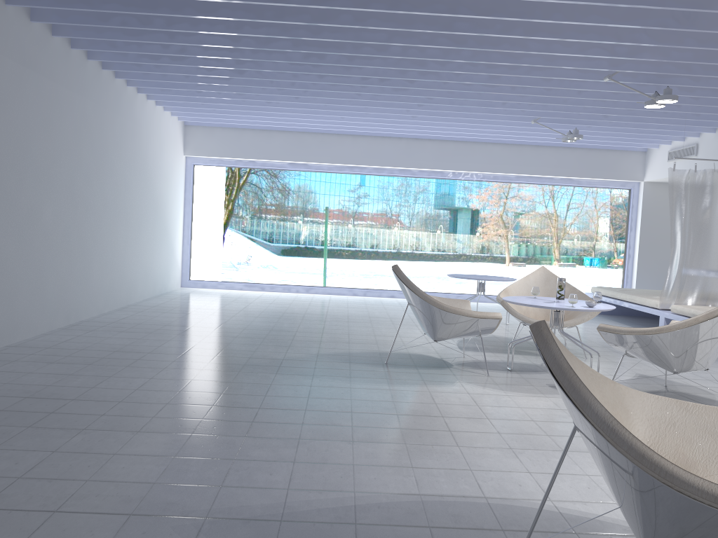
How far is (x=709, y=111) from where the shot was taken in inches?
261

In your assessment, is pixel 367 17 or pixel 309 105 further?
pixel 309 105

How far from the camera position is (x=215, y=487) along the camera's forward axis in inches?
91.6

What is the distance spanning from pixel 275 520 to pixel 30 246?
149 inches

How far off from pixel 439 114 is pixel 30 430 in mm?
5998

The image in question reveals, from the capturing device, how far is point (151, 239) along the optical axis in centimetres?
797

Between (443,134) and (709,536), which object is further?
(443,134)

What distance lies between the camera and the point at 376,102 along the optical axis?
725 cm

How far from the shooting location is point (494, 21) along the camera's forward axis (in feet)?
14.7

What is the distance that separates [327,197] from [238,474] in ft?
29.4

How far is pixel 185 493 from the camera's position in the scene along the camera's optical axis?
226cm

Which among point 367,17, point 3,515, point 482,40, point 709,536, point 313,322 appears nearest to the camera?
point 709,536

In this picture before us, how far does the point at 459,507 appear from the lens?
2266 millimetres

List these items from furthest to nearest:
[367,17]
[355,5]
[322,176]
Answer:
1. [322,176]
2. [367,17]
3. [355,5]

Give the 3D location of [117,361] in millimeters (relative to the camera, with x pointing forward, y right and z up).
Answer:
(4302, -1671, -643)

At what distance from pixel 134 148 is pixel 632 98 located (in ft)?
17.8

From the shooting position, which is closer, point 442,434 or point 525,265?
point 442,434

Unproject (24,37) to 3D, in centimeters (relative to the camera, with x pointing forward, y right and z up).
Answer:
(467, -251, 174)

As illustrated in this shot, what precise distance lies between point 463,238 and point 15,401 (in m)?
8.92

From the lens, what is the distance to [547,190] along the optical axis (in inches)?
444

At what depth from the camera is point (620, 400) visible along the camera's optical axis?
202 cm

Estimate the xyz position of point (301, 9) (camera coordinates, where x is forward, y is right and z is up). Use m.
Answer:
(4.43, -0.41, 1.85)

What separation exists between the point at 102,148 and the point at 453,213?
6.59m
